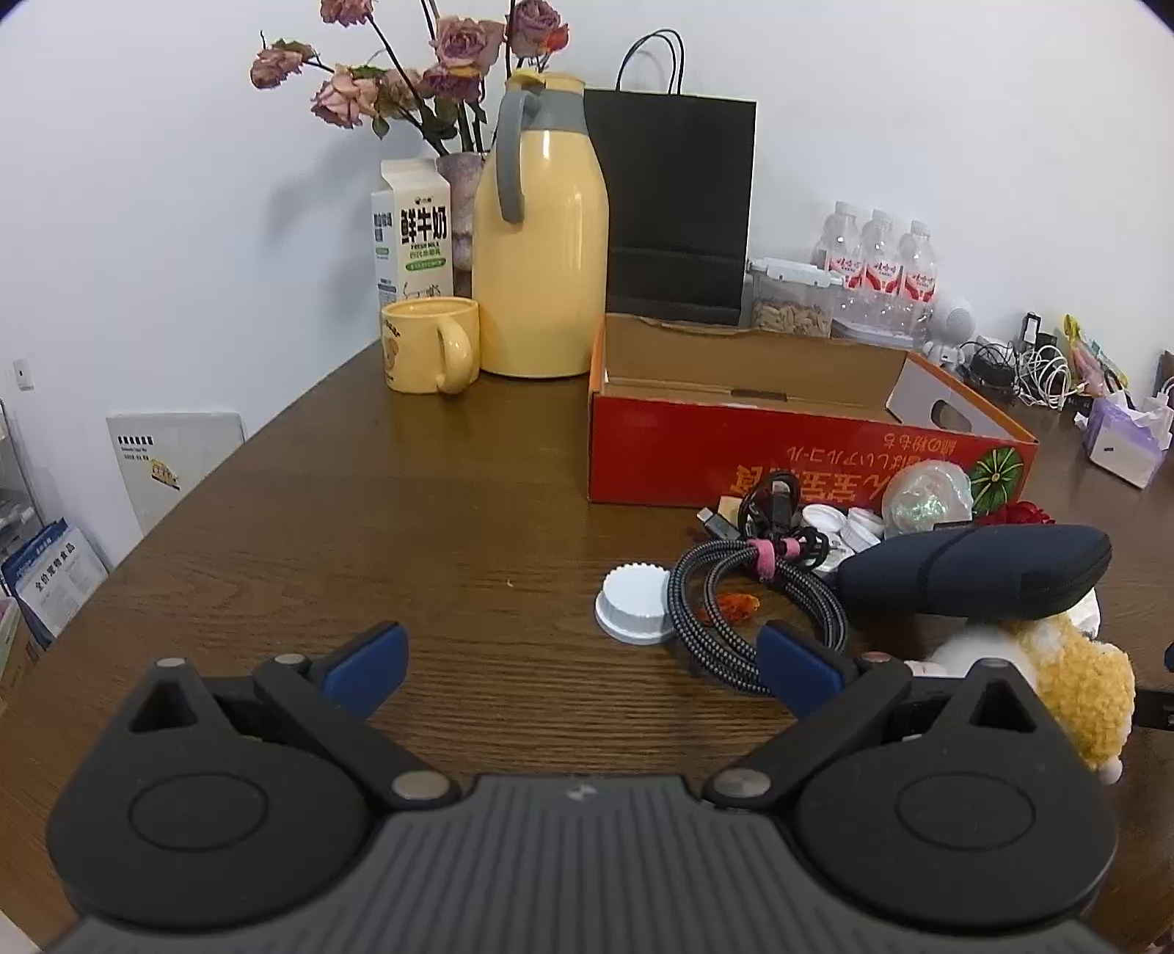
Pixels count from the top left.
### Is the white cap at (x=633, y=597) narrower than 5.4 centimetres or not? Answer yes or no.
yes

### The location of the white cap at (x=633, y=597): how do I move the cardboard box at (x=695, y=409) there, using the camera's left/right, up/down and forward/back? No need to be exact.
left by 4 centimetres; down by 9 centimetres; back by 6 centimetres

